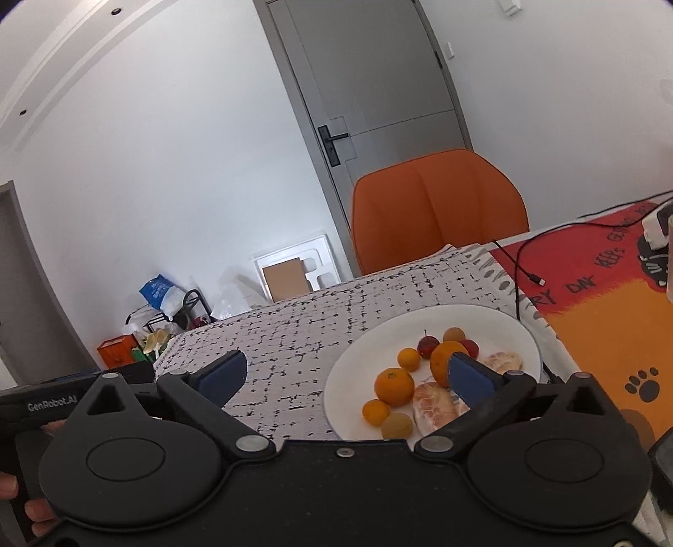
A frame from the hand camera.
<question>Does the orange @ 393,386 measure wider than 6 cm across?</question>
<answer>Nope</answer>
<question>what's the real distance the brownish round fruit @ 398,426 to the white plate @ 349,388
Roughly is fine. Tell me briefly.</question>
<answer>About 8 cm apart.</answer>
